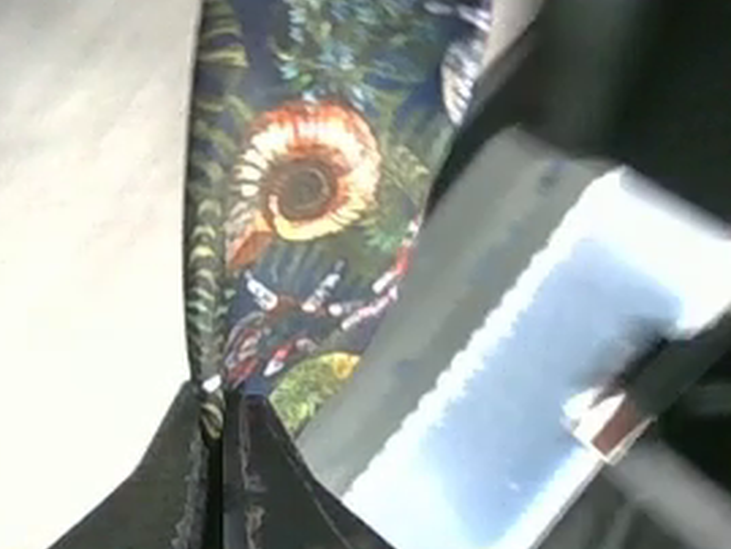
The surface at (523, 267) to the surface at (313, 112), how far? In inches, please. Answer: 12.7 inches.
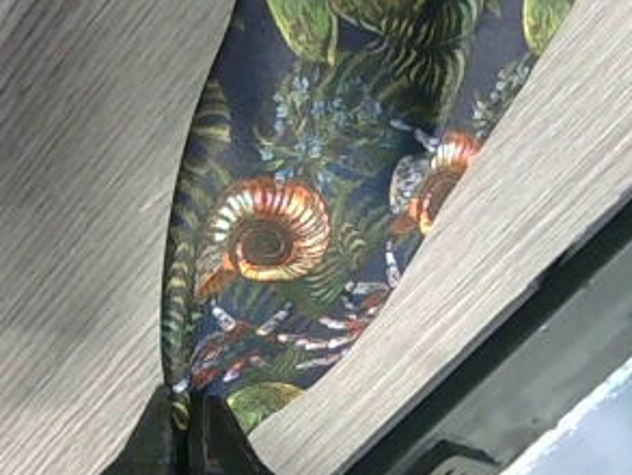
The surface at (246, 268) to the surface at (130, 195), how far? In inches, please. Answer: 1.8 inches.
